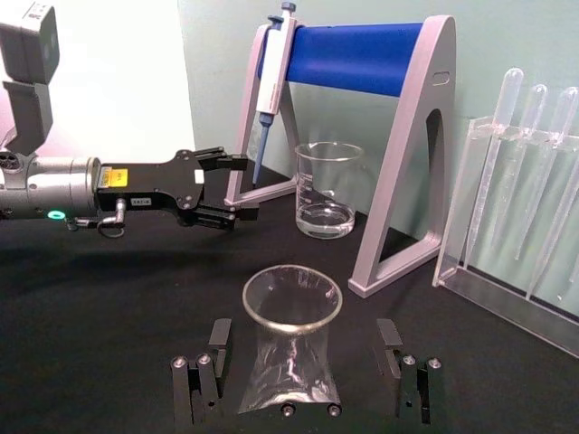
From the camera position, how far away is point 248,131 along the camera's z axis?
55.5 cm

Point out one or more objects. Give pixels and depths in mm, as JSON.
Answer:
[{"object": "flask", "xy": [291, 362], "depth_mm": 158}]

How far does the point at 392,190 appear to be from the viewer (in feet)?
1.152

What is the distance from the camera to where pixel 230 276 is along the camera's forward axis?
1.375ft

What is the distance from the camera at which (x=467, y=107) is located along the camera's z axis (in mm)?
402

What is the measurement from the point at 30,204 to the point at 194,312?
0.581ft

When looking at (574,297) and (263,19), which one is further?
(263,19)

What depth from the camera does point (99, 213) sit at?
347mm

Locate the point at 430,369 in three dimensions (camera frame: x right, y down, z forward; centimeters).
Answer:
(5.4, 5.7, 13.3)

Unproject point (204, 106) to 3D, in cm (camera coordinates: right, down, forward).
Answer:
(-22.8, -30.7, 98.2)

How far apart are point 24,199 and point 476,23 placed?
0.468m

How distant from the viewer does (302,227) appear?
0.513 metres

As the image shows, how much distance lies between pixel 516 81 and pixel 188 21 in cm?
85.9

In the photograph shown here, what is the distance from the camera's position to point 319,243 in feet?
1.609

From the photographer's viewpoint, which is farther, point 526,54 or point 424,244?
point 424,244

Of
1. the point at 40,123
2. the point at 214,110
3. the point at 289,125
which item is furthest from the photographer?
the point at 214,110

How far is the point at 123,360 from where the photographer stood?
0.308 meters

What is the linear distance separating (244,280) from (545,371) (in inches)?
11.72
